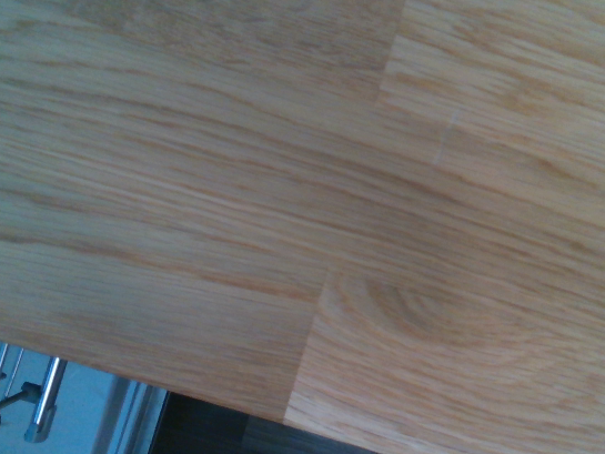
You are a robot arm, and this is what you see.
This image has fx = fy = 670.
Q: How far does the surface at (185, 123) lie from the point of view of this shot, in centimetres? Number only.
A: 20.5
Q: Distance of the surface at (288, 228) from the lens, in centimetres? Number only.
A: 20.4
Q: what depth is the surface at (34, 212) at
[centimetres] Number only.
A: 20.3
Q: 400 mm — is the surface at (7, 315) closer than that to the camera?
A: Yes.
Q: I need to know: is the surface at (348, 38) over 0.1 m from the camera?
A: Yes.
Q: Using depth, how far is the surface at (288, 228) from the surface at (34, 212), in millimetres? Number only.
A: 76
